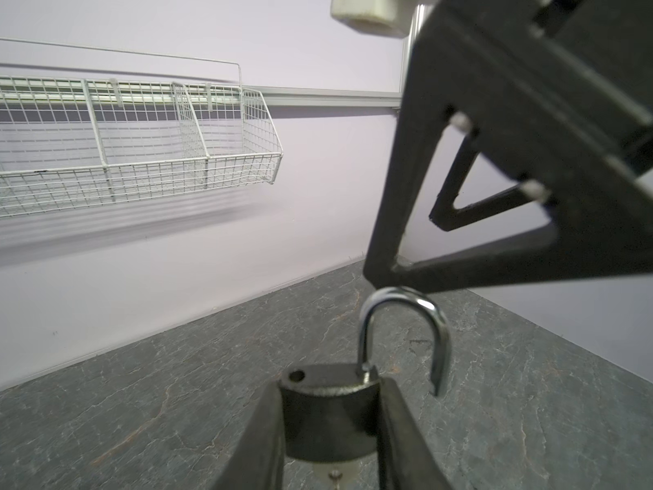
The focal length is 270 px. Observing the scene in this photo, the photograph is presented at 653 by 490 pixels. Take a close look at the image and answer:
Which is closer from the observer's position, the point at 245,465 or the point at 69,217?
the point at 245,465

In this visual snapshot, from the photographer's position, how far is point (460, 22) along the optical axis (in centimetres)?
5.3

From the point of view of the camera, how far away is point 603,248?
56 millimetres

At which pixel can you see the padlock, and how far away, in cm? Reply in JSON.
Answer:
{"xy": [327, 428], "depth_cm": 8.3}

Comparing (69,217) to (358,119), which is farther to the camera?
(358,119)

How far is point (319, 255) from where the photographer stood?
0.739 metres

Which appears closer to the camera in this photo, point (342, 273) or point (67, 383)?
point (67, 383)

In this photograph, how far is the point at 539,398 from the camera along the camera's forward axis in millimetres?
400

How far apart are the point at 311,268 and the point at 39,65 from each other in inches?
22.32

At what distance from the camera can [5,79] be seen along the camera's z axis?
1.082 ft

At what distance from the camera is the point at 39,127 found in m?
0.371

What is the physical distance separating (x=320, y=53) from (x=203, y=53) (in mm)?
235

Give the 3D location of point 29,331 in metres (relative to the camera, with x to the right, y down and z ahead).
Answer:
(-0.472, 0.128, 0.436)

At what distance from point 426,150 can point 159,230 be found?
54.4cm

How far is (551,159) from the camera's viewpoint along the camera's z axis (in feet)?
0.178

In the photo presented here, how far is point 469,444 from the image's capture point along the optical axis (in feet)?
1.133

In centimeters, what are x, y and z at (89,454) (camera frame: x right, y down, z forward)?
(-28.6, 23.5, 33.3)

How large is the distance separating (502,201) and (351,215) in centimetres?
61.2
